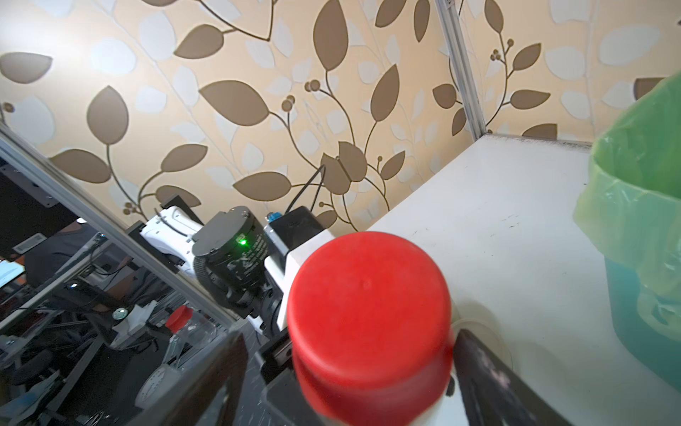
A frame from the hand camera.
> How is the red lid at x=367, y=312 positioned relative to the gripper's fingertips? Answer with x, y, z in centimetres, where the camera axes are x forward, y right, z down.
(-0.8, 0.7, -1.5)
